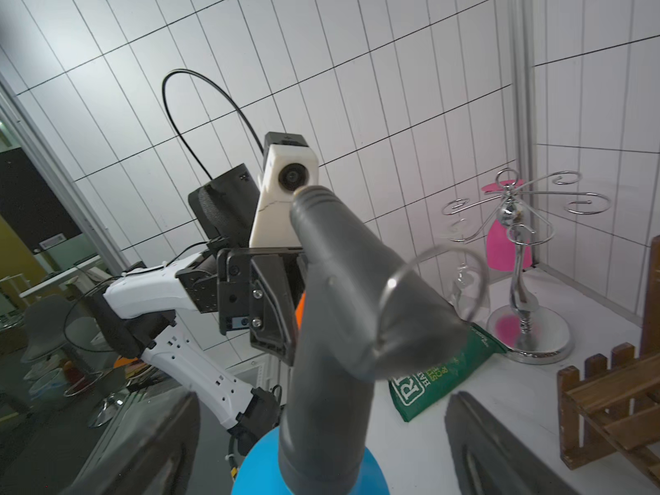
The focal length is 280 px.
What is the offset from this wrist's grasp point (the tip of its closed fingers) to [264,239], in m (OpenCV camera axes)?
(-0.048, -0.056, 0.113)

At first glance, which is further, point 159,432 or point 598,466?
point 598,466

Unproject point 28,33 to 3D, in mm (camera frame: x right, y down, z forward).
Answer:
(-562, -372, 500)

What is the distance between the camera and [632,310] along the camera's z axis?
0.584 meters

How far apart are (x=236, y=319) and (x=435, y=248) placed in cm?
67.3

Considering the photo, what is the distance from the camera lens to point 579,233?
0.647 metres

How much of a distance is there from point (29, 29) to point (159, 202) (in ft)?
1.146

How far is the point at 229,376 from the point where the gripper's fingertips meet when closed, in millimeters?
462

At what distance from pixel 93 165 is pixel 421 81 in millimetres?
746

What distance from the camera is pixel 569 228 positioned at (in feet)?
2.199

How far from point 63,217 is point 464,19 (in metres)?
1.071

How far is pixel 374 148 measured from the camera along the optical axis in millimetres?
666

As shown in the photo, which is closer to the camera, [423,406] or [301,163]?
[301,163]

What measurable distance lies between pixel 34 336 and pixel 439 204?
2.353 m

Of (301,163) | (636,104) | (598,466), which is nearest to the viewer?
(301,163)

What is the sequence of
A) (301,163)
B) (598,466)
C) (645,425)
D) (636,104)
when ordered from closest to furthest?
(301,163) → (645,425) → (598,466) → (636,104)

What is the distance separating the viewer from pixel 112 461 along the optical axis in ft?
0.215

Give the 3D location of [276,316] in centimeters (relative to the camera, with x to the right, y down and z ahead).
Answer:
(-3.6, 4.3, 18.6)

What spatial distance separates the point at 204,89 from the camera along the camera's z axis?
571 millimetres

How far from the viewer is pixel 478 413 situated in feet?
0.268

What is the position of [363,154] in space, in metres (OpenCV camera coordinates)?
(0.080, -0.208, 0.667)

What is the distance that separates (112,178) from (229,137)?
275 millimetres

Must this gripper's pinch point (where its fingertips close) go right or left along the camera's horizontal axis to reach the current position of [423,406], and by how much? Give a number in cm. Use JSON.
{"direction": "right", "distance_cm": 18.2}

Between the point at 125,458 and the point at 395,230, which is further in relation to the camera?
the point at 395,230

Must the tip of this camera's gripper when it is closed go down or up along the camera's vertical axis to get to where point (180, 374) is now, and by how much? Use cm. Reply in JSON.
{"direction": "down", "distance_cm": 15.1}

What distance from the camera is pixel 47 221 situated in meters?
0.705

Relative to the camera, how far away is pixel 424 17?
23.02 inches
